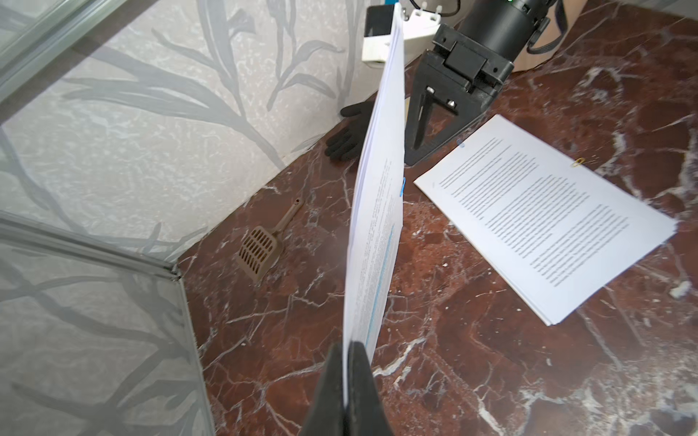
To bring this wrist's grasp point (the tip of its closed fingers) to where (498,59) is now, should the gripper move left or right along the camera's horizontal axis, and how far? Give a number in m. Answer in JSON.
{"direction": "right", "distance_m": 0.113}

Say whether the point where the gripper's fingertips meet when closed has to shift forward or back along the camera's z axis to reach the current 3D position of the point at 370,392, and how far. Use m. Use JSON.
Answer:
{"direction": "back", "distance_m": 0.026}

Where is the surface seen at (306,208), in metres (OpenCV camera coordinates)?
(-0.095, -0.017, 0.555)

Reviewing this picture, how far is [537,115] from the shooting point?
0.467 meters

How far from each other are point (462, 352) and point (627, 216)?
307mm

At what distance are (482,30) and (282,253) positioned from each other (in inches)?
18.32

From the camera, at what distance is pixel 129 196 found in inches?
19.29

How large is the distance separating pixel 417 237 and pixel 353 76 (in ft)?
1.334

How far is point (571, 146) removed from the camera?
42.4cm

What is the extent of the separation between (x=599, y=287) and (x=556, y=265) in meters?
0.052

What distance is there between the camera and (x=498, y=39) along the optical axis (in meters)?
0.197

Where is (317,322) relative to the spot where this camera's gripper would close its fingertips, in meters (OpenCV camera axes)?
(-0.055, 0.130, 0.348)

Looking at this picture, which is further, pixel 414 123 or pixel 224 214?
pixel 224 214

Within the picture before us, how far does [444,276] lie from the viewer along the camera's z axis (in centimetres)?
40.7

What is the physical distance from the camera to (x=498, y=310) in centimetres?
36.4

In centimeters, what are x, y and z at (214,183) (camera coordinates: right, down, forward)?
(-31.4, -7.3, 57.7)

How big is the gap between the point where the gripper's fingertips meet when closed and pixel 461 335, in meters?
0.341

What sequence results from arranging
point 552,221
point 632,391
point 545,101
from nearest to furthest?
point 632,391
point 552,221
point 545,101

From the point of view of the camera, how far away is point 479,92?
20.8cm

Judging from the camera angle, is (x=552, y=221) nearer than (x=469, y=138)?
Yes

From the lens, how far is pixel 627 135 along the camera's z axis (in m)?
0.403

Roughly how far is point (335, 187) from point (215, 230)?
329 millimetres

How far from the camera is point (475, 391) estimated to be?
33.6 cm

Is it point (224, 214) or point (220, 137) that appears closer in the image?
point (220, 137)

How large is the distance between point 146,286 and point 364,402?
0.704 m

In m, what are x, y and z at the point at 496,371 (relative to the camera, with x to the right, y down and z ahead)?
(0.205, 0.201, 0.338)

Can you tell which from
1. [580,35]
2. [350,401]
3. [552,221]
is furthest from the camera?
[580,35]
